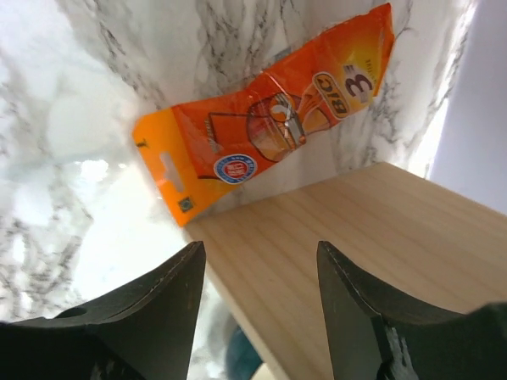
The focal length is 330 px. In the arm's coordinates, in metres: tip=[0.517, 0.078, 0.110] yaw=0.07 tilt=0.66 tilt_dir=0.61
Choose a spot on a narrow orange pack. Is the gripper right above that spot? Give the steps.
Narrow orange pack: pixel (202, 148)
Spot straight below the gripper: (197, 187)
Error right in the image ~ 0.003 m
Error up in the image ~ 0.028 m
Image right, in the arm's axes = (cos(yaw), sin(yaw)) = (cos(0.07), sin(0.07)) = (0.998, 0.070)
Image up, in the arm's axes = (-sin(yaw), cos(yaw)) = (-0.070, 0.998)
Move = error right * image right + error up * image up = 0.003 * (0.998, 0.070) + 0.028 * (-0.070, 0.998) = (0.001, 0.028) m
Goal = tip + move = (0.517, 0.078) + (0.001, 0.028) = (0.518, 0.106) m
Distance to move = sqrt(0.001**2 + 0.028**2) = 0.028 m
Lined up (within 0.02 m)? 0.028 >= 0.02, so no
